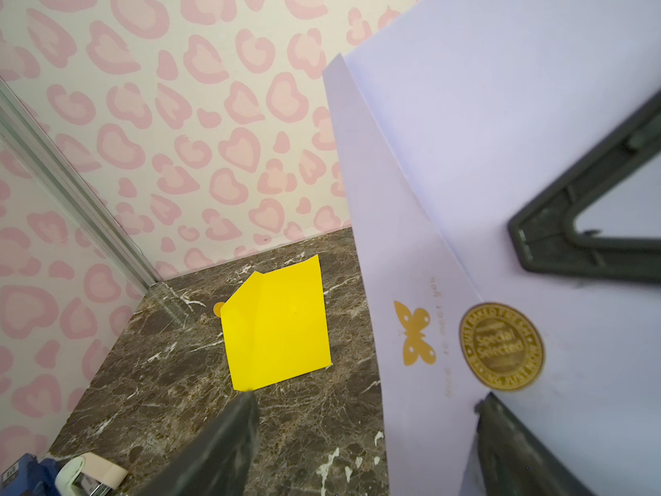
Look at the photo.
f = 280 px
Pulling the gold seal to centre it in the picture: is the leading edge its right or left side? left
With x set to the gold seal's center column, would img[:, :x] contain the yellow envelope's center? yes
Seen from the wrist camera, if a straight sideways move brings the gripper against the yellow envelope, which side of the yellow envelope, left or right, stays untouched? left
